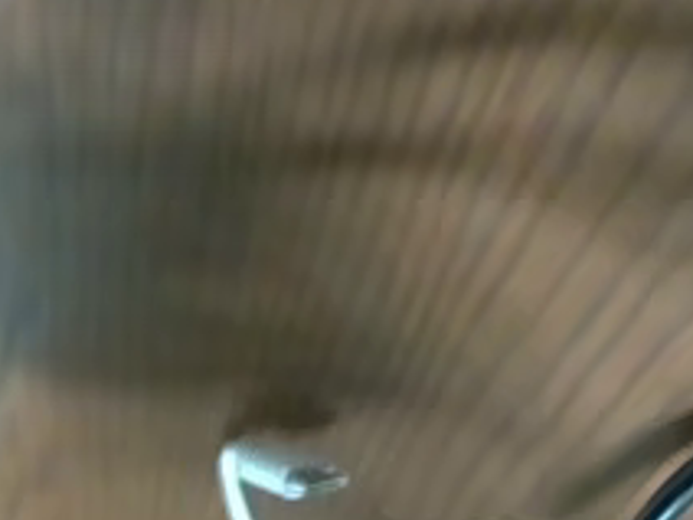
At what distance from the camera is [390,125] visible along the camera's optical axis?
0.130 metres

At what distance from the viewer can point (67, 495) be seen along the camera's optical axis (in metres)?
0.285

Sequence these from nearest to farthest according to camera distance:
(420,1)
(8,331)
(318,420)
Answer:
(420,1) < (318,420) < (8,331)

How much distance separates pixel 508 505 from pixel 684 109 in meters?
0.084

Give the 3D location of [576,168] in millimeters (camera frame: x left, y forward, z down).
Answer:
(-26, 118, -10)

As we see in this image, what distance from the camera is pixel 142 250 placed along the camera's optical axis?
18.1 cm

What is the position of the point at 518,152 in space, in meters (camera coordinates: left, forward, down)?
(-0.020, 0.121, -0.012)

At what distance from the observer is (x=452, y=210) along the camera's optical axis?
13.3 cm

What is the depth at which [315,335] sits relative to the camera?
168 mm

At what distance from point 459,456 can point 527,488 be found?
12 mm

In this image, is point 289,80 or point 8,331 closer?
point 289,80

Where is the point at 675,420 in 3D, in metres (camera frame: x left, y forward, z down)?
(-0.043, 0.133, 0.021)

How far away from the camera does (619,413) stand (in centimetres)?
13.9

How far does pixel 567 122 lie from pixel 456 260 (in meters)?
0.029

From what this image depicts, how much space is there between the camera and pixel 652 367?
130mm

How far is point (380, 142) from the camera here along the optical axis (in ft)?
0.436

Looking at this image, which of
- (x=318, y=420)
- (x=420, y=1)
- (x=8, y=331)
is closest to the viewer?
(x=420, y=1)

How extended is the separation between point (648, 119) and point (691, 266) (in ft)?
0.062

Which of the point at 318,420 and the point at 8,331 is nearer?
the point at 318,420

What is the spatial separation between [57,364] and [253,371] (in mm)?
65

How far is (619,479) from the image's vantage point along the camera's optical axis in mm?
148

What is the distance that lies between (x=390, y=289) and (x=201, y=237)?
3.5cm

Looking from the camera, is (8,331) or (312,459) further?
(8,331)
